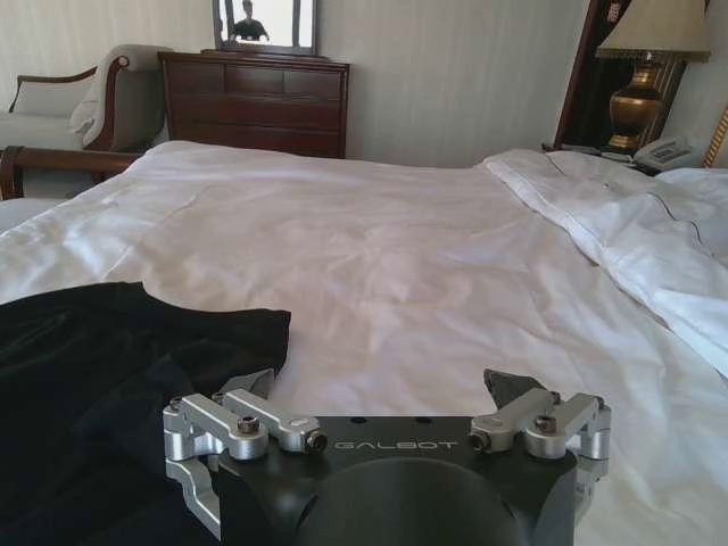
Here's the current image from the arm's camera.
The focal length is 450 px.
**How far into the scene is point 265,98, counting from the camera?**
276.7 centimeters

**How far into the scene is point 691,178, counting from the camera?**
136.0 centimeters

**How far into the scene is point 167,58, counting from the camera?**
266.9 centimeters

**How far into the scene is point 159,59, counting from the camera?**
268.2 centimeters

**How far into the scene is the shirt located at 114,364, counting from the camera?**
45.6 centimeters

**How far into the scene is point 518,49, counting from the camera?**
308.6 centimeters

